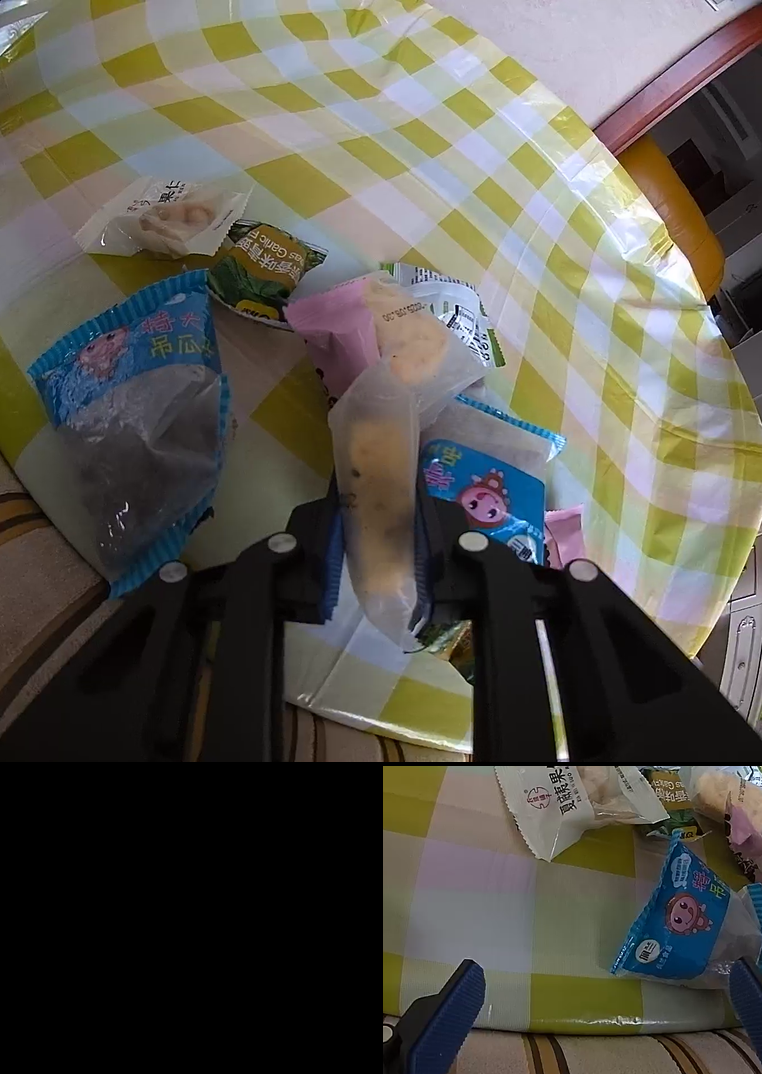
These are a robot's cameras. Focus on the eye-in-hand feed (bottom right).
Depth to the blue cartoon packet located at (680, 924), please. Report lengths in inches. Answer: 6 inches
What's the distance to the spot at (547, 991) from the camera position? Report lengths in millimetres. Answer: 153 millimetres
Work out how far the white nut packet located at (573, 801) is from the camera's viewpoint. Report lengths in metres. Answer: 0.17 metres
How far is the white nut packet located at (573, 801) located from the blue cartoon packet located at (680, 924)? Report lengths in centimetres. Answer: 8 centimetres
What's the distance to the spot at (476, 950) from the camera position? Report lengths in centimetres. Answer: 15 centimetres
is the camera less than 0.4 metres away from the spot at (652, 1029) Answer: Yep
